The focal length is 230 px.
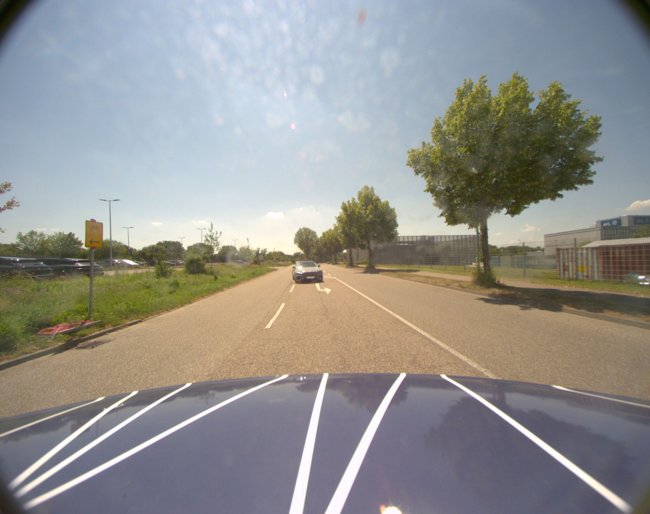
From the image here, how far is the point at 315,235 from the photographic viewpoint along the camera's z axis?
6809 centimetres

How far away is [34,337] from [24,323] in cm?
128

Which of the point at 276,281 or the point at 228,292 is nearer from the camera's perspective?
the point at 228,292

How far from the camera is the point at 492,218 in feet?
33.6

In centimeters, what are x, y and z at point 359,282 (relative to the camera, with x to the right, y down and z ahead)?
(213, 149, 1470)

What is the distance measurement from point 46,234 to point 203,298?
74.5m

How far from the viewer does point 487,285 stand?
8.54 metres

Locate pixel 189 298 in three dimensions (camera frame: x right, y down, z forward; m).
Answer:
(-5.89, 1.69, 9.86)

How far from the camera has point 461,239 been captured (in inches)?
2560

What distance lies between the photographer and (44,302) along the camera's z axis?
708cm

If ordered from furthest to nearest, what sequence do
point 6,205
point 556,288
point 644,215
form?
point 644,215 → point 556,288 → point 6,205

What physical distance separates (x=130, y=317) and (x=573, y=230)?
11003 centimetres

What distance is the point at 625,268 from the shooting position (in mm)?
12100

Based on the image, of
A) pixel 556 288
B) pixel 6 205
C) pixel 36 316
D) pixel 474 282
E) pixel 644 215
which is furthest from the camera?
pixel 644 215

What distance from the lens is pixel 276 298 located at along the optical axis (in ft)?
32.9

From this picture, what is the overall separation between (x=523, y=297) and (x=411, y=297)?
3.40 metres

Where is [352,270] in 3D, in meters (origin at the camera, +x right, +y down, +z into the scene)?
(3.30, 1.32, 28.52)

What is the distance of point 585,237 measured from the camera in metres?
70.2

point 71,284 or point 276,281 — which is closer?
point 71,284

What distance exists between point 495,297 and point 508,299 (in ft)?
1.47

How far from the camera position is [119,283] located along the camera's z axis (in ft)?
39.3

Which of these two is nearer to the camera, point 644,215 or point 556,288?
point 556,288

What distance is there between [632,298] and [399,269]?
1838 centimetres
